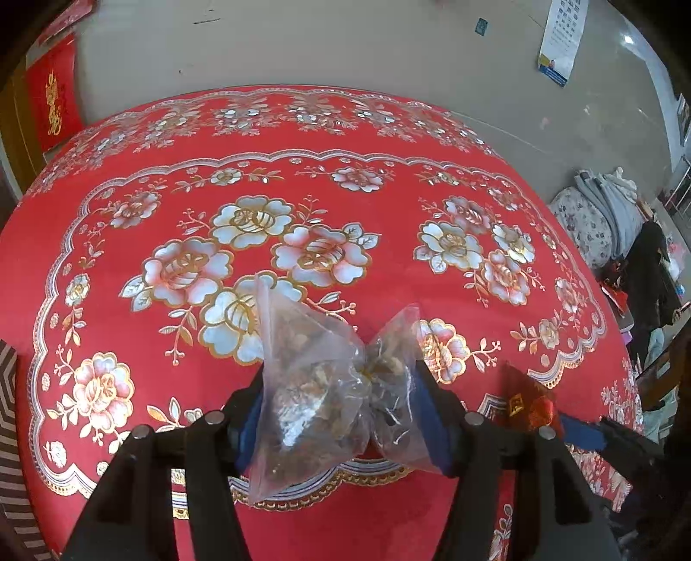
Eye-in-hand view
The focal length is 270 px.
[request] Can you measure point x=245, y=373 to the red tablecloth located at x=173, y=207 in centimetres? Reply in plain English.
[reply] Straight-line distance, point x=245, y=373 to the red tablecloth located at x=173, y=207: 14.4cm.
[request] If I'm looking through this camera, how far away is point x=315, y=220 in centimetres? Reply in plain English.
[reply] The z-distance from the camera to point x=315, y=220 is 18.6cm.
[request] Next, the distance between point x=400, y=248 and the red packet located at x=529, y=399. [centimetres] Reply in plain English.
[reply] A string stretched from point x=400, y=248 to the red packet located at x=529, y=399 would measure 13.6cm.
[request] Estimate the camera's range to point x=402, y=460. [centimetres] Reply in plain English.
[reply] From where the picture was taken, point x=402, y=460 is about 9.6cm away.
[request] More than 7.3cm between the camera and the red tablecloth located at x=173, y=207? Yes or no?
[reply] yes
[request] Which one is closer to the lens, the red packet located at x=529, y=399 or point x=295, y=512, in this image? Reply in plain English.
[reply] Between the red packet located at x=529, y=399 and point x=295, y=512, the lens is nearest to point x=295, y=512.
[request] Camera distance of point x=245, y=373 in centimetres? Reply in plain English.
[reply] The depth of point x=245, y=373 is 12.2cm.
